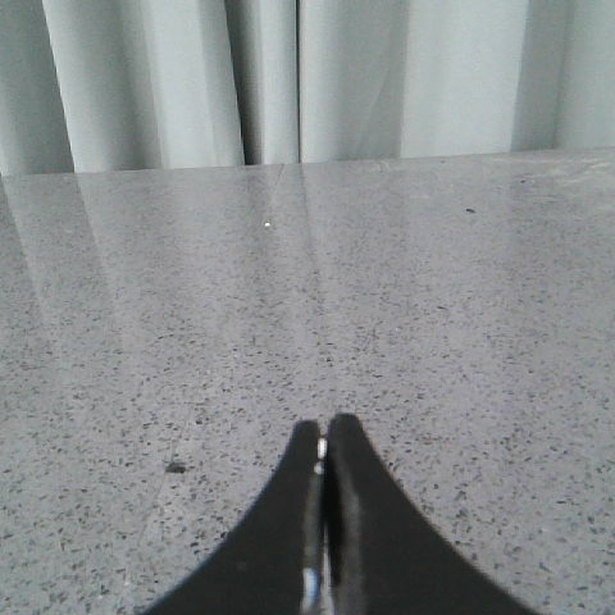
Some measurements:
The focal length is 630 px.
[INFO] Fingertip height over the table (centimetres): 8.1
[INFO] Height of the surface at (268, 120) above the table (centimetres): 4.6
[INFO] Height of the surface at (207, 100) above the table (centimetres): 6.7
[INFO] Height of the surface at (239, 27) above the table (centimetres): 13.4
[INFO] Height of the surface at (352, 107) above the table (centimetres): 5.4
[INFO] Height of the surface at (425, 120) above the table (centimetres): 3.5
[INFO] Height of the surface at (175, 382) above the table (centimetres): 0.0
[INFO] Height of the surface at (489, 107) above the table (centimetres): 4.6
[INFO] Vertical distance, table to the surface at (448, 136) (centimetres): 1.8
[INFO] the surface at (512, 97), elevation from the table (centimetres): 5.5
